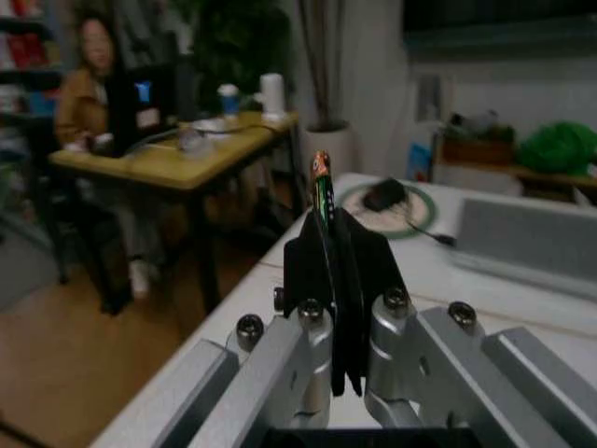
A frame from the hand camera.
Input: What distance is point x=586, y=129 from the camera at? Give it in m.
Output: From where the picture was taken, point x=586, y=129 is about 1.540 meters away.
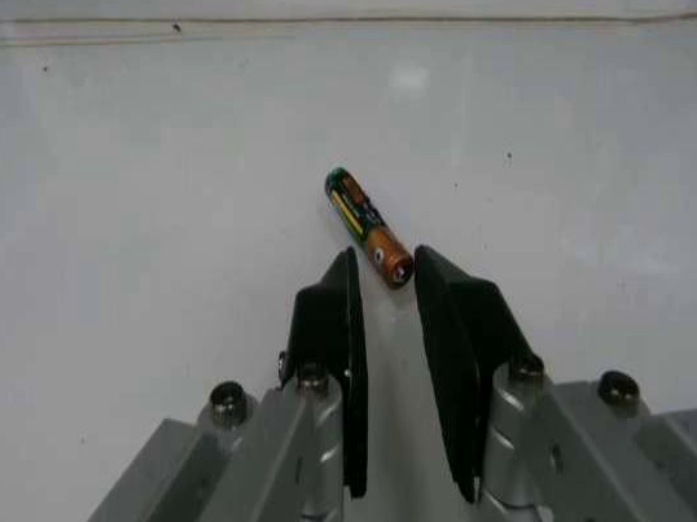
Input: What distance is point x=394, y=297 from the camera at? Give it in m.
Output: From where the picture was taken, point x=394, y=297 is about 0.127 meters away.
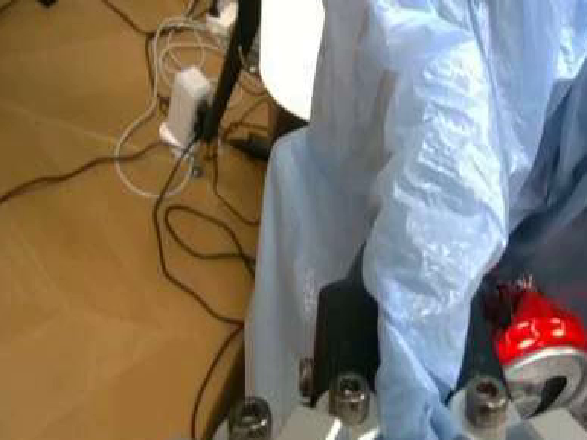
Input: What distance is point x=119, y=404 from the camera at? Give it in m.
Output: From where the picture was taken, point x=119, y=404 is about 0.951 meters away.
